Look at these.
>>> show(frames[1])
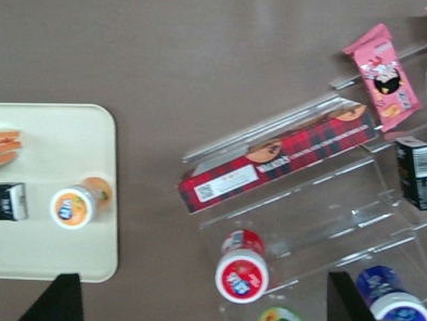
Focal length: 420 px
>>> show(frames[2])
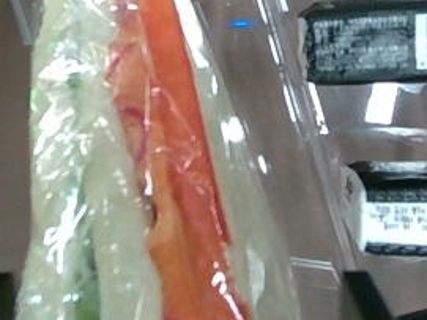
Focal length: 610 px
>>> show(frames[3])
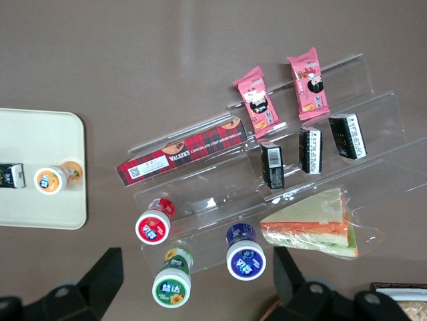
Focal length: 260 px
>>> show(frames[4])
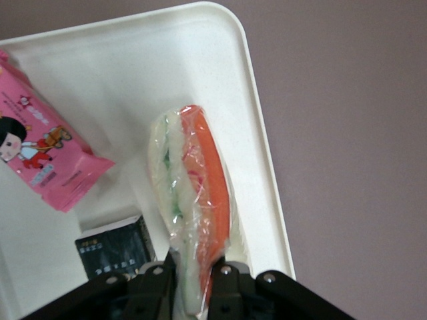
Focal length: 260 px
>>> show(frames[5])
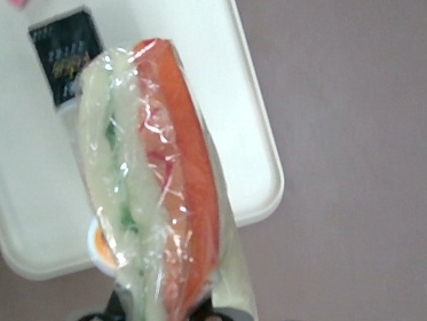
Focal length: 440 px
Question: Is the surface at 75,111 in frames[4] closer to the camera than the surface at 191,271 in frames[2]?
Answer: Nope

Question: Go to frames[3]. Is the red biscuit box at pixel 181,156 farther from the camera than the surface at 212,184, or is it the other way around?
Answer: surface at 212,184

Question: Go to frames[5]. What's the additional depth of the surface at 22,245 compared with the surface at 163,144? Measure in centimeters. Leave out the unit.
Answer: 28.1

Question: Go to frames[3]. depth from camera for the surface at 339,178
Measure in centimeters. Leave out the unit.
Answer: 57.6

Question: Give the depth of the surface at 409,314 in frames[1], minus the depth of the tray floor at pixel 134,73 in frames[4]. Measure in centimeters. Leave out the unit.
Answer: 15.2

